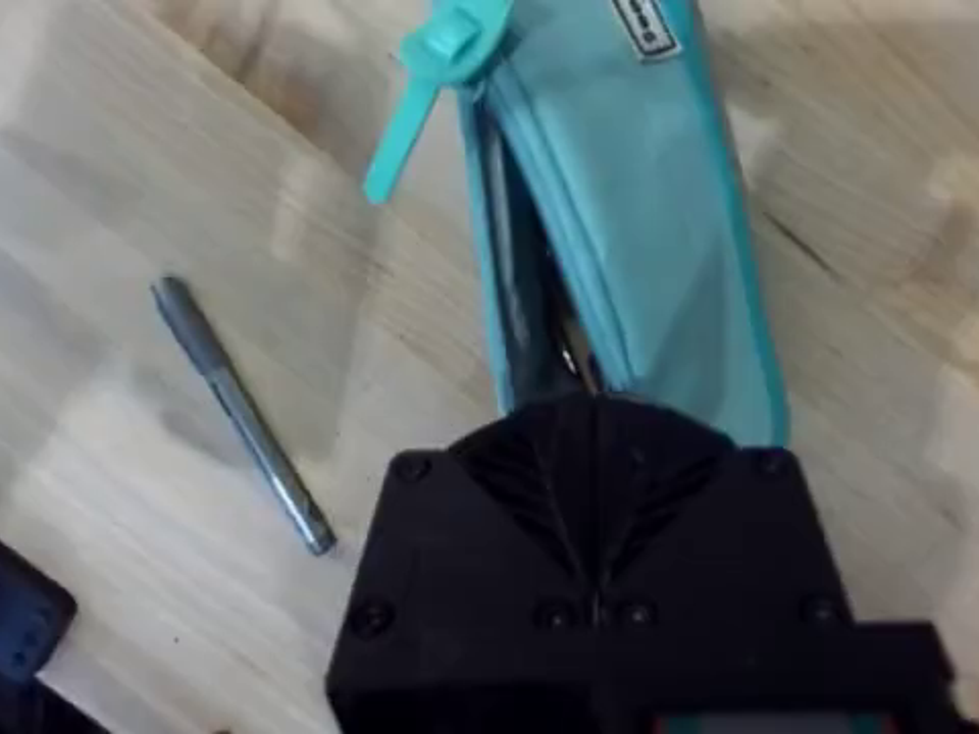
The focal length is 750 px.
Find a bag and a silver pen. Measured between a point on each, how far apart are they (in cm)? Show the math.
Bag: pixel (608, 215), depth ~ 19.7 cm
Silver pen: pixel (192, 329), depth ~ 32.5 cm
Offset across the image ~ 18.0 cm
Depth offset = 32.5 - 19.7 = 12.8 cm
Total distance = sqrt(offset across the image**2 + depth offset**2) = sqrt(18.0**2 + 12.8**2) = 22.1 cm
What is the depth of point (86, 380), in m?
0.354
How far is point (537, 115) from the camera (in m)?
0.186
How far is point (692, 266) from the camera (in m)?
0.225
